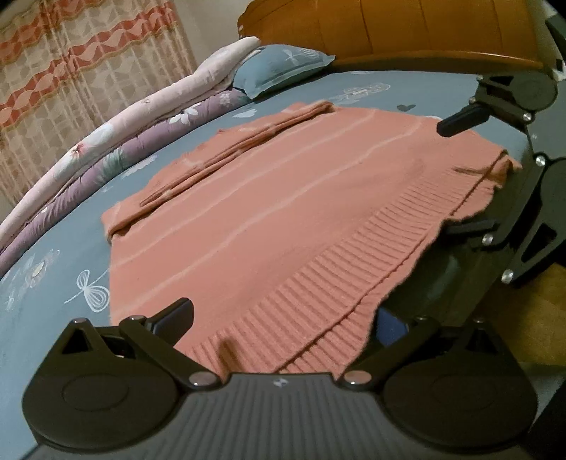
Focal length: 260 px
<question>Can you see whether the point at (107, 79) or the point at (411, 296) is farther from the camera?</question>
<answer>point at (107, 79)</answer>
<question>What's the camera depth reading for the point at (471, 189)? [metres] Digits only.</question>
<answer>0.187</answer>
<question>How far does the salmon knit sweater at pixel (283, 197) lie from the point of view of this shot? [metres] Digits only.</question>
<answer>0.265</answer>
